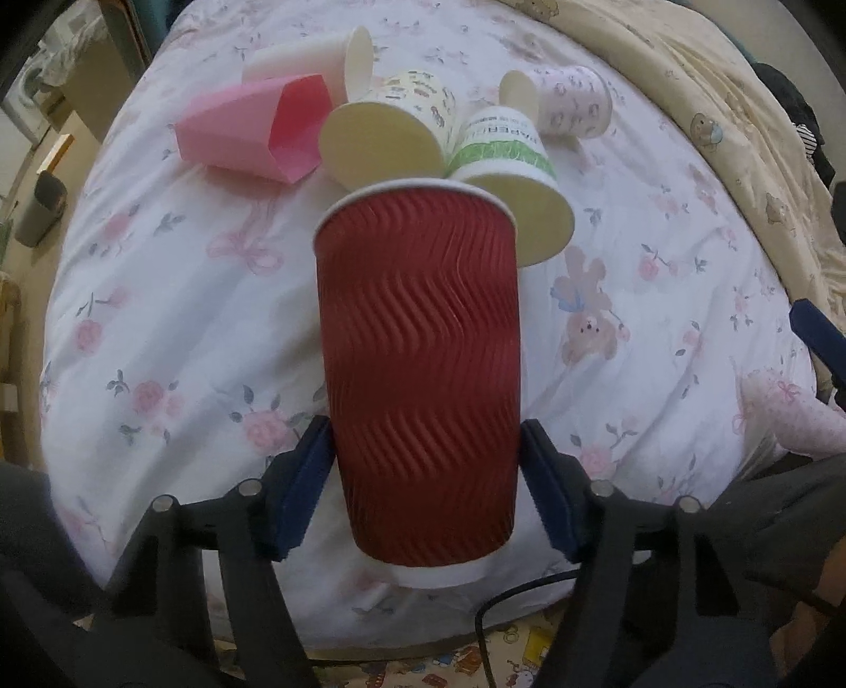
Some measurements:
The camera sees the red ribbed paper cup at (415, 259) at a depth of 4 inches.
